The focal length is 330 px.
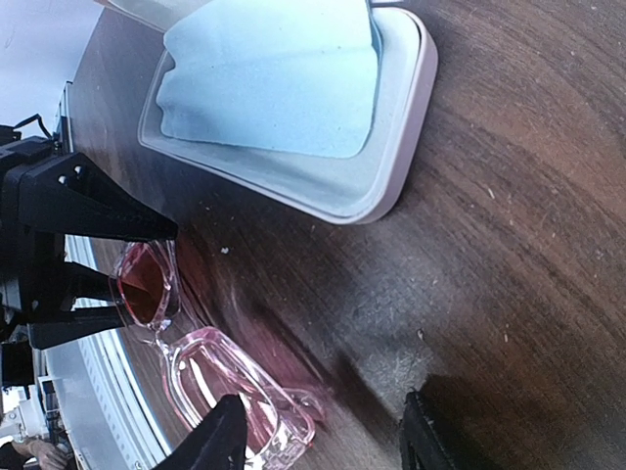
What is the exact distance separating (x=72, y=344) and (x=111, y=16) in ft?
1.418

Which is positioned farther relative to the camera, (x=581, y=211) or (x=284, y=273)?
(x=284, y=273)

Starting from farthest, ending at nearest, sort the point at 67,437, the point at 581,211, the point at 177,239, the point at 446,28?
the point at 67,437 > the point at 177,239 > the point at 446,28 > the point at 581,211

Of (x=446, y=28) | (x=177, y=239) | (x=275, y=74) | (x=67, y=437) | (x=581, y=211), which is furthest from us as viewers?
(x=67, y=437)

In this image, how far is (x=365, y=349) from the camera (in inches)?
4.10

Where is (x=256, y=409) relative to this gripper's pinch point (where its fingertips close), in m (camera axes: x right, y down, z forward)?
(-0.024, 0.010, 0.017)

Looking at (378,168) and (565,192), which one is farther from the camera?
(378,168)

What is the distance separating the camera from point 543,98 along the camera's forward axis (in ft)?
0.238

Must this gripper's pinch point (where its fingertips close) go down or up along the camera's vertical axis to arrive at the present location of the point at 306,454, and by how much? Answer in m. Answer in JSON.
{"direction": "down", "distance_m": 0.038}

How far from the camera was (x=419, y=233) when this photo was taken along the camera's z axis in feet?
0.312

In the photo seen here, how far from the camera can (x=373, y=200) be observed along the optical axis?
88 millimetres

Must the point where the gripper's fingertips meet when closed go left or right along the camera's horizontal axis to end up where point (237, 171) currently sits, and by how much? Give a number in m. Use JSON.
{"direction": "left", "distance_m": 0.032}

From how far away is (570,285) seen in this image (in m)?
0.069

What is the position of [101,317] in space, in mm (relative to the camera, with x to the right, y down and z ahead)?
(-113, 44, 144)

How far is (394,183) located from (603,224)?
0.196 ft

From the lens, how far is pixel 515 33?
0.248 ft

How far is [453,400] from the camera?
8.6 centimetres

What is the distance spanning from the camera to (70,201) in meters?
0.114

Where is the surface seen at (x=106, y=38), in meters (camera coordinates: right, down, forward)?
(-0.270, -0.247, 0.313)

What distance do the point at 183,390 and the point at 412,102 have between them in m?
0.135

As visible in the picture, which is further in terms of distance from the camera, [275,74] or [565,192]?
[275,74]

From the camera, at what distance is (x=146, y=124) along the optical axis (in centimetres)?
17.3

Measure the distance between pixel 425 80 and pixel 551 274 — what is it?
0.063m

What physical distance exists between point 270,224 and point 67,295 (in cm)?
12.9

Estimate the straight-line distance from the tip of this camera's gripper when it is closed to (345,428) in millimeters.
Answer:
24

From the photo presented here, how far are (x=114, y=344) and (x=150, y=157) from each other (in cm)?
16.2

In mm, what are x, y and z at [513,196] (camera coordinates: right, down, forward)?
(53, -10, 79)
